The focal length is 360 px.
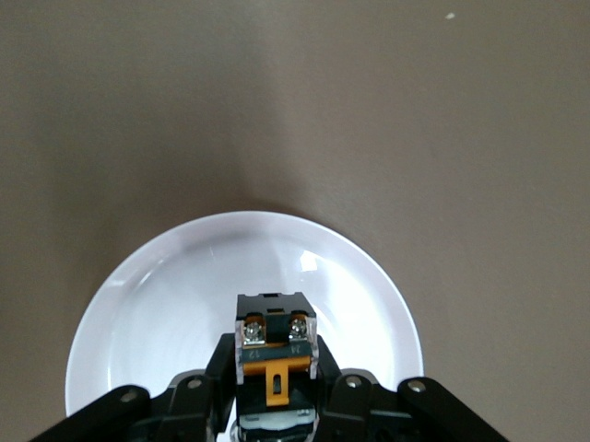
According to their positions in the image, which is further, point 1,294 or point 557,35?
point 557,35

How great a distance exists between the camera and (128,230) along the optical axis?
0.625 feet

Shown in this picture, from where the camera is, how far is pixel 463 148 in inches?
8.22

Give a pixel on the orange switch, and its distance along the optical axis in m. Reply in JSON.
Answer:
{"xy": [277, 367], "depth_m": 0.116}

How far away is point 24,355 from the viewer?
188 mm

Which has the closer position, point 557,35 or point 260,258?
point 260,258

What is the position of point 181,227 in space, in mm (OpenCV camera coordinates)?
(-58, 3, 179)

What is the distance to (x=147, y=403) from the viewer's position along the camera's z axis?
109 mm

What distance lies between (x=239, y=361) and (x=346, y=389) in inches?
1.39

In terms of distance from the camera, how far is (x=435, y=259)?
8.28 inches

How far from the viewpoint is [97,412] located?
0.100 metres

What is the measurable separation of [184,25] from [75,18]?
55mm

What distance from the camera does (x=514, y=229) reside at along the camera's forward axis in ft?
0.705

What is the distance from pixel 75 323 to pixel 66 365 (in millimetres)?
23

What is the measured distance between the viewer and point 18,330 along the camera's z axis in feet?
0.615

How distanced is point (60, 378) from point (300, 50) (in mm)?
222

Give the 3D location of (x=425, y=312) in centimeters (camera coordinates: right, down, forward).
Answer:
(7.6, 5.4, 21.1)

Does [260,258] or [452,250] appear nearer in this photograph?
[260,258]
